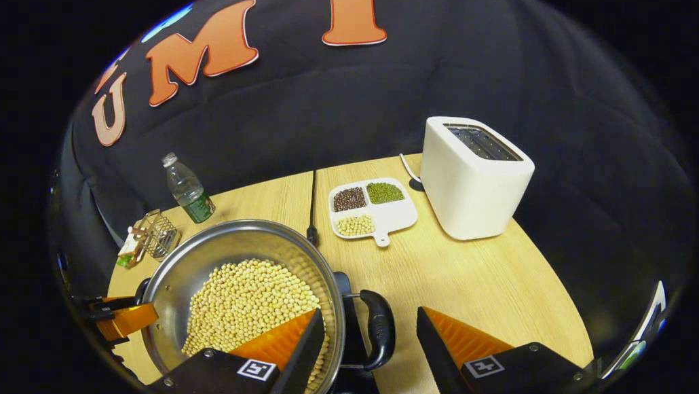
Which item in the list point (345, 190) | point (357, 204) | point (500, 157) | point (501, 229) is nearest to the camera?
point (500, 157)

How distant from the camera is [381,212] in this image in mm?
368

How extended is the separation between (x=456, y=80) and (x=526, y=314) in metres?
0.615

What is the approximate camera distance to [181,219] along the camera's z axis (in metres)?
0.503

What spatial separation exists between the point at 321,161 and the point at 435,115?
1.150ft

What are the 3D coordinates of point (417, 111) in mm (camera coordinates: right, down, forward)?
(174, -266, 523)

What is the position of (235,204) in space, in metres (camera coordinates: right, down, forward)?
(-0.293, 0.016, 0.505)

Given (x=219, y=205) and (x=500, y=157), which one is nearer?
(x=500, y=157)

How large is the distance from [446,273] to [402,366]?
154 mm

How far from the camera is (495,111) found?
0.522 metres

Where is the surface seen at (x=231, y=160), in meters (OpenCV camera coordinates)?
(-0.331, -0.122, 0.536)

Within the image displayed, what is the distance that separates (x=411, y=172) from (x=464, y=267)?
266mm

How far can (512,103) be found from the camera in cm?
49.7

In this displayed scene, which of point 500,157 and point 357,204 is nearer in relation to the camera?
point 500,157

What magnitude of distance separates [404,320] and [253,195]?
0.476m

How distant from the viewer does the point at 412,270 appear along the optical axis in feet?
0.899

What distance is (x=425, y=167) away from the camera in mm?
383

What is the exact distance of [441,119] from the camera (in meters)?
0.347

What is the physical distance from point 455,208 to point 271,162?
0.484m

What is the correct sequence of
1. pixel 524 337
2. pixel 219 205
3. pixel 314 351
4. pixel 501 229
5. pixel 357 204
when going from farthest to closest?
pixel 219 205 → pixel 357 204 → pixel 501 229 → pixel 524 337 → pixel 314 351

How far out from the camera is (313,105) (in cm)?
48.4

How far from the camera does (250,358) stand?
0.229 feet

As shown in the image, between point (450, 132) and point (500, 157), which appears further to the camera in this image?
point (450, 132)
